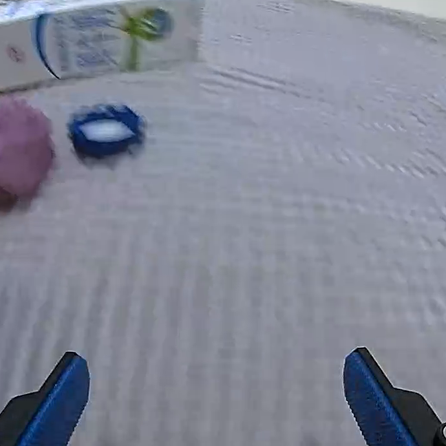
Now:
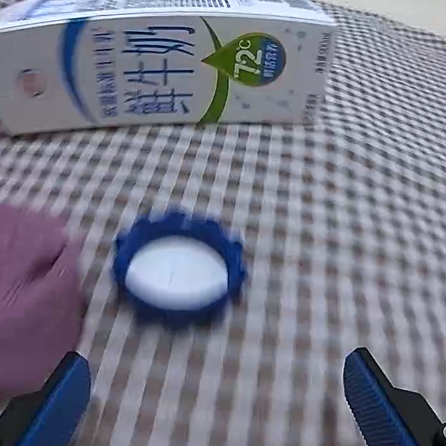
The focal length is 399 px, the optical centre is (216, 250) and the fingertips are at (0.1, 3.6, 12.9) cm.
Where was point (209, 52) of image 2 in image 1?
[126, 24]
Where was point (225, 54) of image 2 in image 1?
[135, 24]
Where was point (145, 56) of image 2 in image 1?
[87, 31]
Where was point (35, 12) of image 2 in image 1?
[15, 11]
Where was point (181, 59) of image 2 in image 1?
[109, 31]
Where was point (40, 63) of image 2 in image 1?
[20, 42]
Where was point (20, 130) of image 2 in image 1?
[7, 86]
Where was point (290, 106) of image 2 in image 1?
[179, 51]
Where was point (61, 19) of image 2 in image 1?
[34, 13]
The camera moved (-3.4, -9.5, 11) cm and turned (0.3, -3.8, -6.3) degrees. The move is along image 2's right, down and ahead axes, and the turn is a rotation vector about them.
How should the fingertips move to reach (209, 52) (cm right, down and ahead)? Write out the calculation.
Same point in image 1: (126, 24)
Lens distortion: too large to triangulate
Estimated depth ≈ 19.5 cm
Right of the camera ≈ -0.4 cm
Down from the camera ≈ -10.6 cm
Offset = (right, down, depth) - fingertips = (-0.4, -10.6, 19.5) - (0.1, 3.6, 12.9) = (-0.5, -14.2, 6.6) cm
Would closing now pinch that exact spot? no
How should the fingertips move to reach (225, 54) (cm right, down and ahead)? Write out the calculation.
Same point in image 1: (135, 24)
Lens distortion: too large to triangulate
Estimated depth ≈ 19.7 cm
Right of the camera ≈ 0.5 cm
Down from the camera ≈ -10.5 cm
Offset = (right, down, depth) - fingertips = (0.5, -10.5, 19.7) - (0.1, 3.6, 12.9) = (0.4, -14.1, 6.8) cm
Would closing now pinch that exact spot? no
